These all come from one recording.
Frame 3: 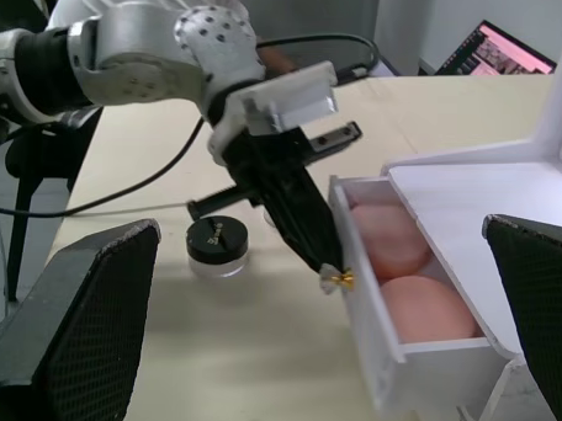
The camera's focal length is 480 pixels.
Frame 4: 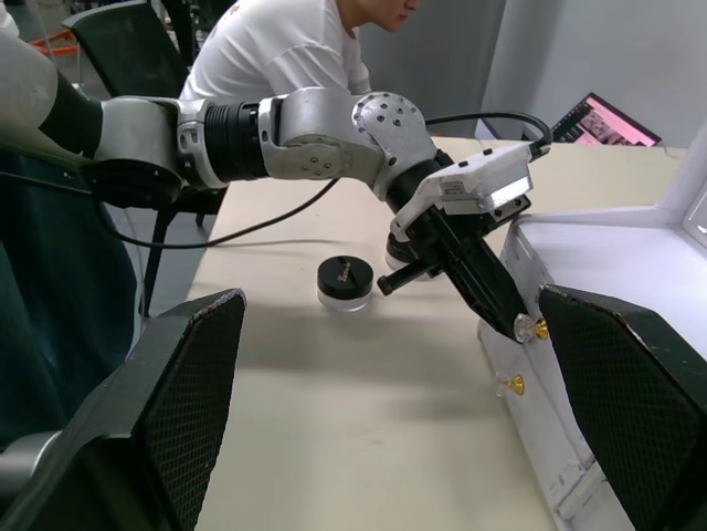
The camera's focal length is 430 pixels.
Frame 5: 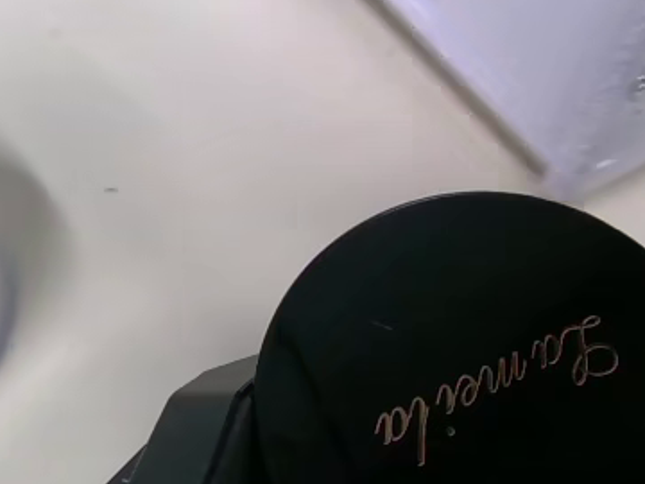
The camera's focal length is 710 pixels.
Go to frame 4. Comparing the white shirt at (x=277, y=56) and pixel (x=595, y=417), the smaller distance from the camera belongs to pixel (x=595, y=417).
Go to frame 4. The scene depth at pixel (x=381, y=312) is 39 cm.
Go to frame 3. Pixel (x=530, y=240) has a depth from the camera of 9 cm.
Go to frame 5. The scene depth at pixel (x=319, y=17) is 16 cm.
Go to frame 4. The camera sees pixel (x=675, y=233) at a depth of 31 cm.
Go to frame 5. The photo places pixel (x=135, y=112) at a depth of 14 cm.
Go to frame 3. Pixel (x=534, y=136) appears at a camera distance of 33 cm.
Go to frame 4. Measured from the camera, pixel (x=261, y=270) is 43 cm away.
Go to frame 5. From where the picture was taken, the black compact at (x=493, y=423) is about 7 cm away.
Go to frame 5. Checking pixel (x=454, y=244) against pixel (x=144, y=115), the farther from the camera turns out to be pixel (x=144, y=115).
